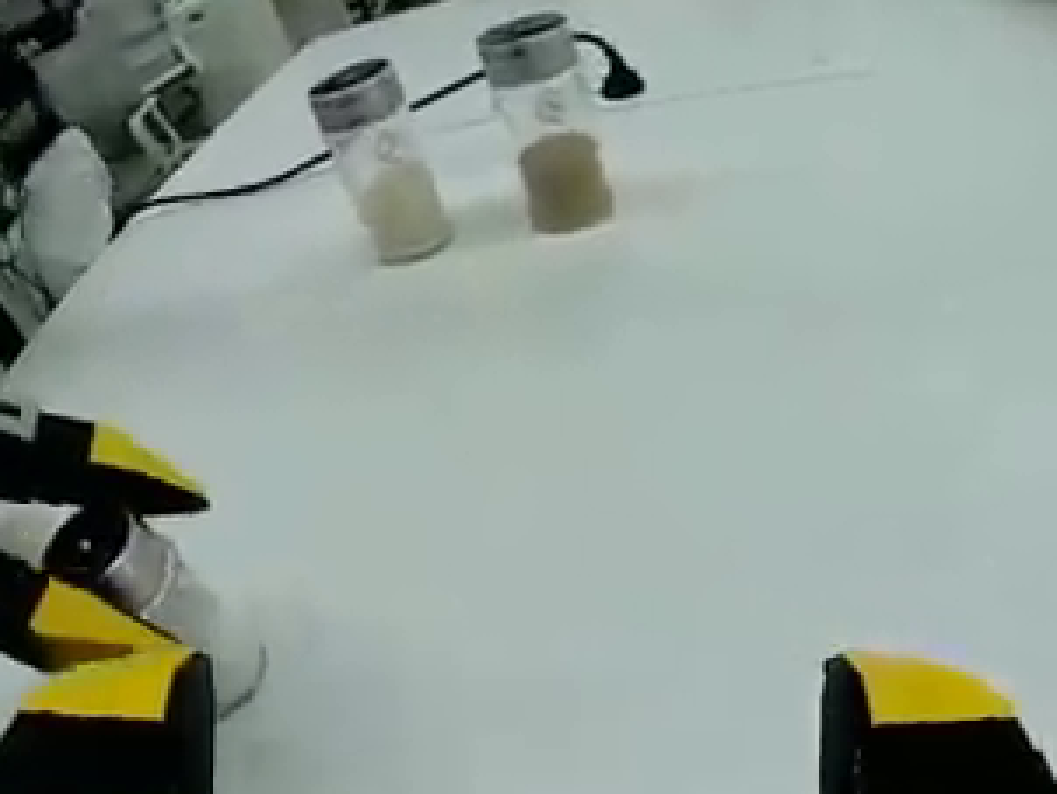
Question: How wide is the seasoning bottle seen at <358, 106> where the fingers would close on it?
Answer: 5 centimeters

Question: Tell me how far into the scene the seasoning bottle seen at <358, 106> sits, measured from the camera.
Answer: 40 centimeters

Question: Let me know the length of the seasoning bottle seen at <358, 106>.
Answer: 13 centimeters

